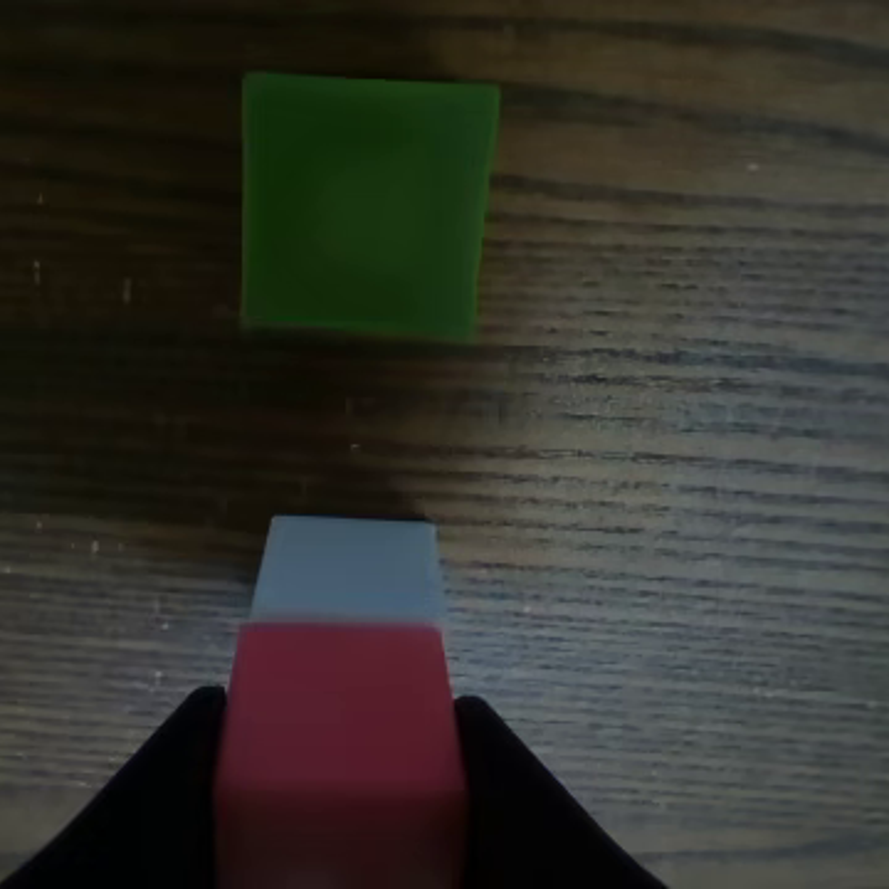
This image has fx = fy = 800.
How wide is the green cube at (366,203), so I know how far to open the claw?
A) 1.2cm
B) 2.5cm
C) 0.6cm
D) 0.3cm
B
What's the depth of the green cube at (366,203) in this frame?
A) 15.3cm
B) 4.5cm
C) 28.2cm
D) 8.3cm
D
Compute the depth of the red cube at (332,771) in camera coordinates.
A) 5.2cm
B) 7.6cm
B
